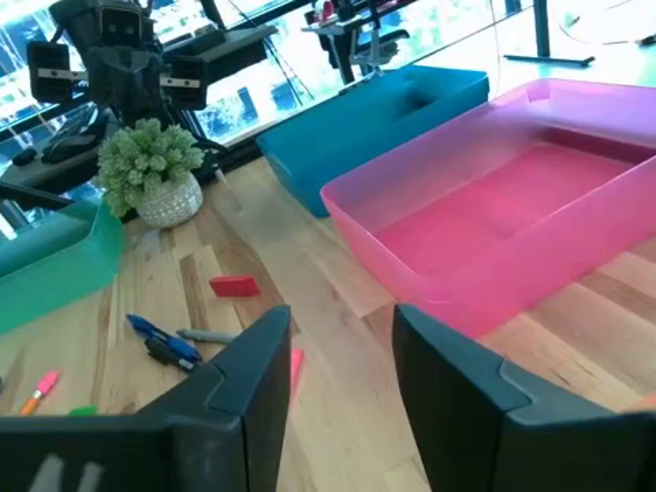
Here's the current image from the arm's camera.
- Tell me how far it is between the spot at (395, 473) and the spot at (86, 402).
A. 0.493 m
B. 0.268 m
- B
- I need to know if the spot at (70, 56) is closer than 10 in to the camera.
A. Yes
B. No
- B
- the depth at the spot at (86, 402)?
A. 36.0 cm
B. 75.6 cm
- A
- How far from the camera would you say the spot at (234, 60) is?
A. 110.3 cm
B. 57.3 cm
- A
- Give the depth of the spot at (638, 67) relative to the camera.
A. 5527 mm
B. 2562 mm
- B
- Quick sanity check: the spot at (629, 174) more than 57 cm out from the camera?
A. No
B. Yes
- A
